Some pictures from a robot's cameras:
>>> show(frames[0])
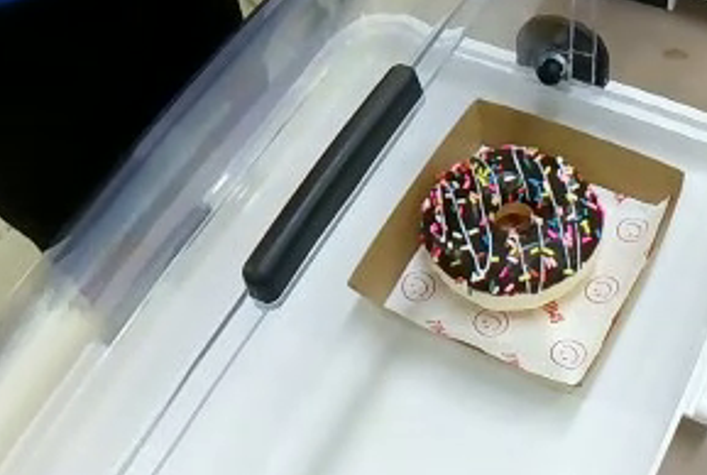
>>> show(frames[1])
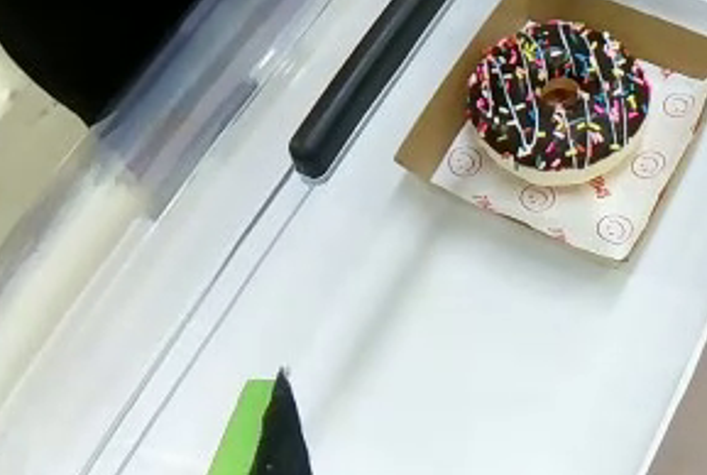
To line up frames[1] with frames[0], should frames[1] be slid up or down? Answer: down
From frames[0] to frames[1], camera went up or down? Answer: down
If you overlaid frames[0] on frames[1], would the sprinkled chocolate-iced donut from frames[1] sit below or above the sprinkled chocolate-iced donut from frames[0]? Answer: above
